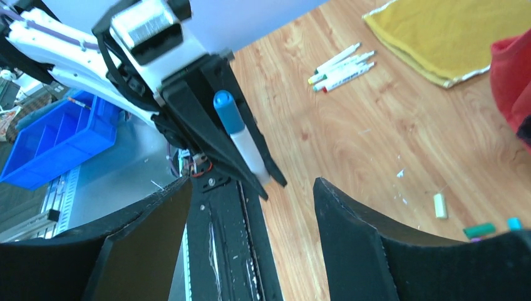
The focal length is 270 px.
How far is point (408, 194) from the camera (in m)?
0.382
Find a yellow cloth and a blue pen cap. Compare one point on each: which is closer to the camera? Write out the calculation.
Yellow cloth: pixel (439, 34), depth ≈ 47.2 cm
Blue pen cap: pixel (225, 106), depth ≈ 16.2 cm
Compare the depths: 16.2 < 47.2
Closer to the camera: blue pen cap
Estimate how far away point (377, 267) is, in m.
0.068
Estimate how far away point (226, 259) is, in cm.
44.6
